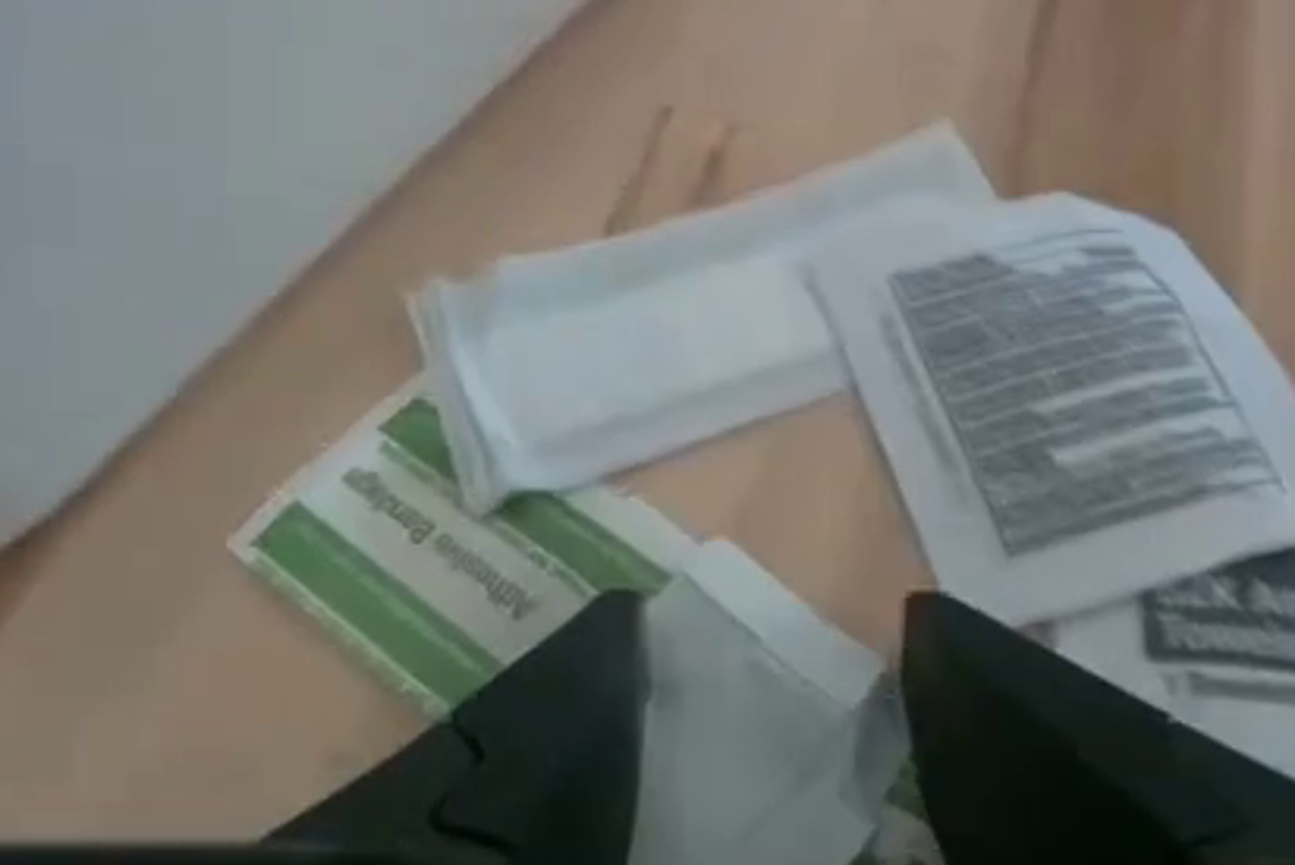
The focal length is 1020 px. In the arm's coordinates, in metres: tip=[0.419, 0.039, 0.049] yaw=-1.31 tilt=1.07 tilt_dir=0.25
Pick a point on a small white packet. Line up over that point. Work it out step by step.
Small white packet: at (743, 759)
Spot straight below the gripper: (780, 646)
Gap right in the image ≈ -0.004 m
Gap up in the image ≈ -0.012 m
Image right, in the arm's axes = (cos(yaw), sin(yaw)) = (cos(-1.31), sin(-1.31)) = (0.258, -0.966)
Image up, in the arm's axes = (-sin(yaw), cos(yaw)) = (0.966, 0.258)
Move = gap right × image right + gap up × image up = -0.004 × (0.258, -0.966) + (-0.012) × (0.966, 0.258) = (-0.013, 0.001) m
New position = tip + move = (0.419, 0.039) + (-0.013, 0.001) = (0.406, 0.040) m
Distance to move = √((-0.013)² + 0.001²) = 0.013 m
Lined up already (within 0.02 m)? 0.013 < 0.02, so yes
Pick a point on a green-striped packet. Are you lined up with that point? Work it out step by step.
Green-striped packet: at (413, 555)
Spot straight below the gripper: (780, 646)
Gap right in the image ≈ -0.041 m
Gap up in the image ≈ 0.009 m
Image right, in the arm's axes = (cos(yaw), sin(yaw)) = (cos(-1.31), sin(-1.31)) = (0.258, -0.966)
Image up, in the arm's axes = (-sin(yaw), cos(yaw)) = (0.966, 0.258)
Move = gap right × image right + gap up × image up = -0.041 × (0.258, -0.966) + 0.009 × (0.966, 0.258) = (-0.002, 0.042) m
New position = tip + move = (0.419, 0.039) + (-0.002, 0.042) = (0.417, 0.081) m
Distance to move = √((-0.002)² + 0.042²) = 0.042 m
Lined up (within 0.02 m)? 0.042 ≥ 0.02, so no
